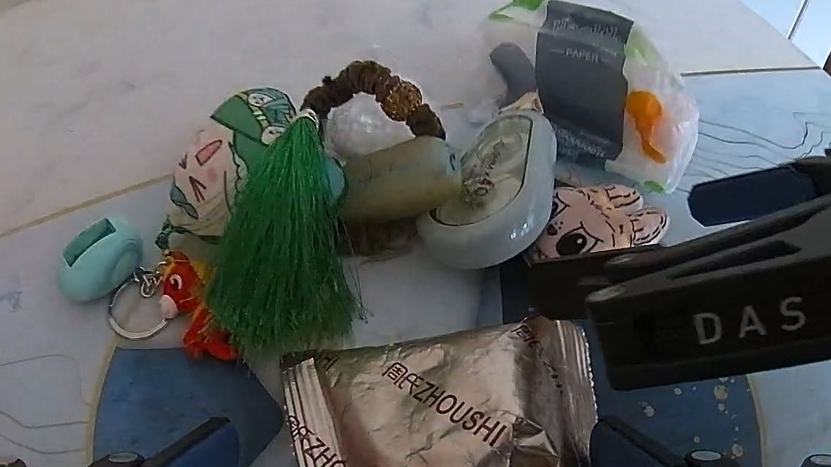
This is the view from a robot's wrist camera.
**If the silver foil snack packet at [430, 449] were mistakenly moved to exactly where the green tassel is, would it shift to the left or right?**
left

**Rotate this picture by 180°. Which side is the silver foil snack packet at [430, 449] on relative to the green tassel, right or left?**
left

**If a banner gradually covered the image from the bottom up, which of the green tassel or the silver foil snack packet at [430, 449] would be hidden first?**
the silver foil snack packet

